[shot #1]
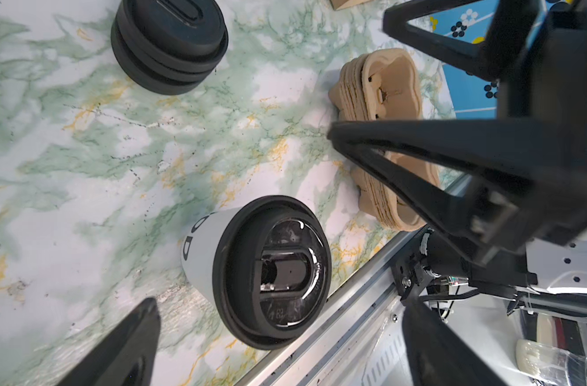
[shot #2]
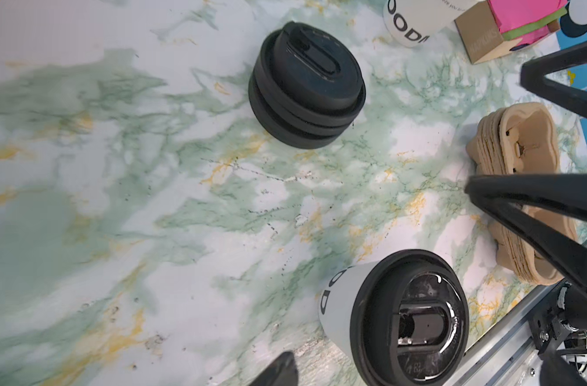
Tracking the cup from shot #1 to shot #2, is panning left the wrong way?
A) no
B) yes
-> B)
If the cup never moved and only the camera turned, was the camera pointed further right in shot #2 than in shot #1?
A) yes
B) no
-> B)
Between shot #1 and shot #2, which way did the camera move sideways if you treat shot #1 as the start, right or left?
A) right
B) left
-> B)
